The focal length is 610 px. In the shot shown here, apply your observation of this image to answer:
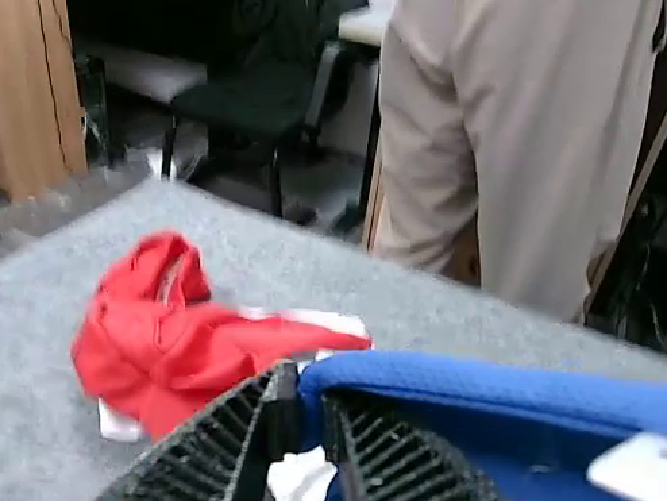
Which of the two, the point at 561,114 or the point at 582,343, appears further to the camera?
the point at 561,114

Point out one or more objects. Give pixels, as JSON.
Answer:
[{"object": "blue shirt", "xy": [562, 408]}]

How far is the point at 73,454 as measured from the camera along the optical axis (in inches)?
17.22

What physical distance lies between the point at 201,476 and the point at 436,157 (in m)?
0.838

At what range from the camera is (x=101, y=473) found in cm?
42.7

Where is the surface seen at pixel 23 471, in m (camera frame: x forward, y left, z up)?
(0.425, 0.217, -0.155)

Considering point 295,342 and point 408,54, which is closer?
point 295,342

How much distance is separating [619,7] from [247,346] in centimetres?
54.7

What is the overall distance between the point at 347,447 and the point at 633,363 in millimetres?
521

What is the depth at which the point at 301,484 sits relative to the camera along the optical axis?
1.403 feet

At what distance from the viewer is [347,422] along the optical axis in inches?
4.22

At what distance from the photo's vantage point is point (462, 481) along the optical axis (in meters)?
0.090

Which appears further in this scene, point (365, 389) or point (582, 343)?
point (582, 343)

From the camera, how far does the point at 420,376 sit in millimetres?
112

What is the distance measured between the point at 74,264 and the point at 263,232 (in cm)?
19.8

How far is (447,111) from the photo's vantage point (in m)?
0.852

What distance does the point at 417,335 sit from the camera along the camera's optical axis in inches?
22.15

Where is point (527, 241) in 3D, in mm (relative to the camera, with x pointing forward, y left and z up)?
(847, -266, 13)
